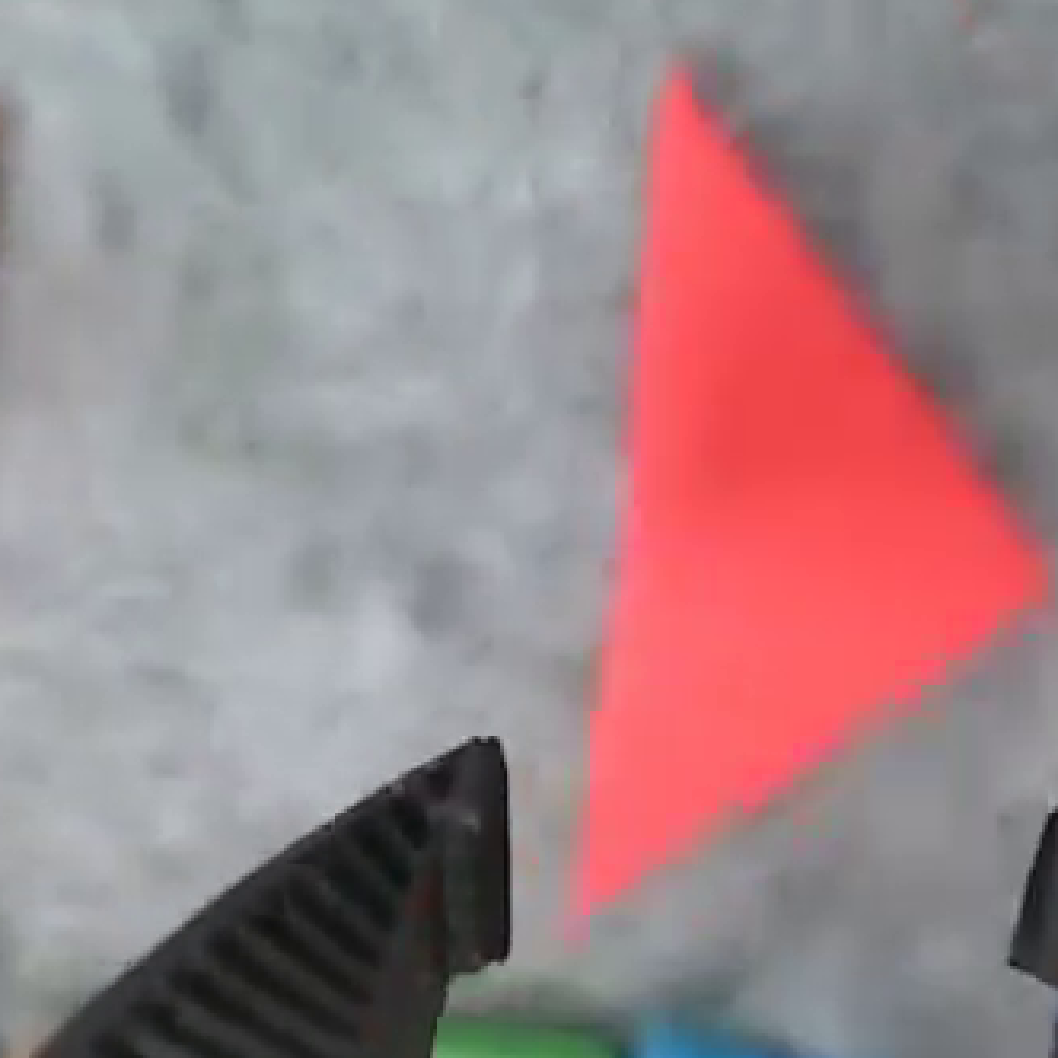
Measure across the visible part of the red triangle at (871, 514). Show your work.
Actual span ≈ 4.5 cm
Edge pixels: (629, 490), (1031, 531)
Apparent span = √((1031 − 629)² + (531 − 490)²) = 404 px
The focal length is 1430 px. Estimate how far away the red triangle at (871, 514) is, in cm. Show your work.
Depth = focal length × actual span / apparent span = 1430 × 4.5 / 404 = 15.9 cm
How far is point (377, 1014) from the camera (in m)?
0.096
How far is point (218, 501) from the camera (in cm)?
16.4
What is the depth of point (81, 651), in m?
0.170
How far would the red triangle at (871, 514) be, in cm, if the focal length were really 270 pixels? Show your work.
Depth = focal length × actual span / apparent span = 270 × 4.5 / 404 = 3.0 cm
